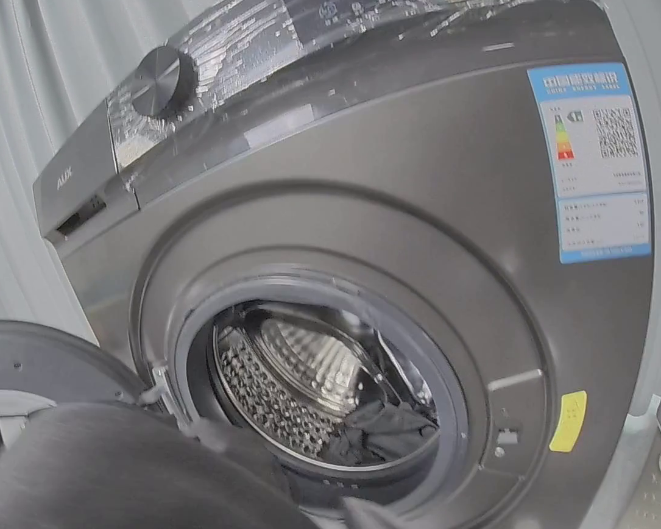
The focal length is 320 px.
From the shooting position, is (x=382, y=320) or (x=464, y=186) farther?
(x=382, y=320)

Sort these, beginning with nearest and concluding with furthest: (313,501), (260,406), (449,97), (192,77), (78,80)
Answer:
(449,97)
(192,77)
(313,501)
(260,406)
(78,80)

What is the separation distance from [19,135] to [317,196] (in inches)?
60.90

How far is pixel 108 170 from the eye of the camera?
252mm

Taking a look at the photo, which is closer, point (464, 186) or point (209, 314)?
point (464, 186)

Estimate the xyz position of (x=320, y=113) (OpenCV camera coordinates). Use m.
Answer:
(-0.003, -0.096, 0.202)

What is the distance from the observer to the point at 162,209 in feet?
0.848

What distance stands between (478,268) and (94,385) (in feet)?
1.302

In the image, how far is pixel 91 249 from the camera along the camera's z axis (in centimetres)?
30.8

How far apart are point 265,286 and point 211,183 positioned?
0.307 feet

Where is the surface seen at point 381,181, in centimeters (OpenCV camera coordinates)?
(3.3, -5.2, 20.7)

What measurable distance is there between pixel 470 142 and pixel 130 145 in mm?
258

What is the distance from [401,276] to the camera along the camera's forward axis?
23.0cm

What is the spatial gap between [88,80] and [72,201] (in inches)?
34.79

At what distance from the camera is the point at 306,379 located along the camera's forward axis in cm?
64.6

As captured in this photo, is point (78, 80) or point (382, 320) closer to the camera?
point (382, 320)

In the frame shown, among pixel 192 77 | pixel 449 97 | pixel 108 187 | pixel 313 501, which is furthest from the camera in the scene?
pixel 313 501

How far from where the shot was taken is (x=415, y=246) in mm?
219

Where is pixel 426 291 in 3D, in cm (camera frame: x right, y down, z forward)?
(6.7, 1.7, 22.7)

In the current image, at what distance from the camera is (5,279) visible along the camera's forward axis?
4.191 ft

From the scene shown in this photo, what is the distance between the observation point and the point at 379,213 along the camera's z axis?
219mm

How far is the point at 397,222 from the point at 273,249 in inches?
3.85

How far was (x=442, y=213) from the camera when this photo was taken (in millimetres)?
204
